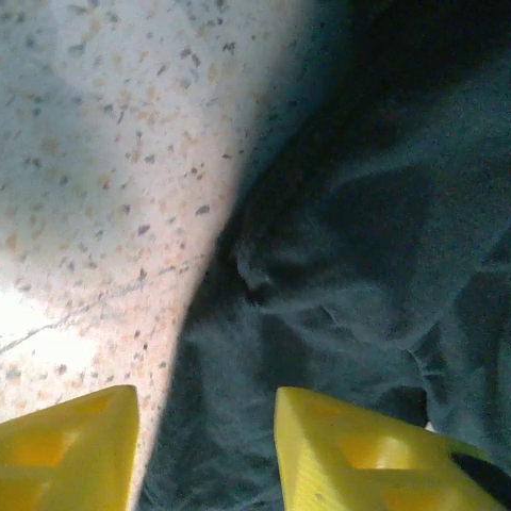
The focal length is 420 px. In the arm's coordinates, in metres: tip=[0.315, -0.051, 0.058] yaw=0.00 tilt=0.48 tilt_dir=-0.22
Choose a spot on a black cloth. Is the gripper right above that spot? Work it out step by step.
Black cloth: at (373, 281)
Spot straight below the gripper: (138, 290)
Offset right in the picture ≈ 0.056 m
Offset up in the picture ≈ 0.010 m
Picture right, in the arm's axes = (cos(yaw), sin(yaw)) = (cos(0.00), sin(0.00)) = (1.000, 0.000)
Picture up, in the arm's axes = (-sin(yaw), cos(yaw)) = (0.000, 1.000)
Move = offset right × picture right + offset up × picture up = 0.056 × (1.000, 0.000) + 0.010 × (0.000, 1.000) = (0.056, 0.010) m
Target = tip + move = (0.315, -0.051) + (0.056, 0.010) = (0.371, -0.041) m
Distance to move = √(0.056² + 0.010²) = 0.057 m
Lined up (within 0.02 m)? 0.057 ≥ 0.02, so no
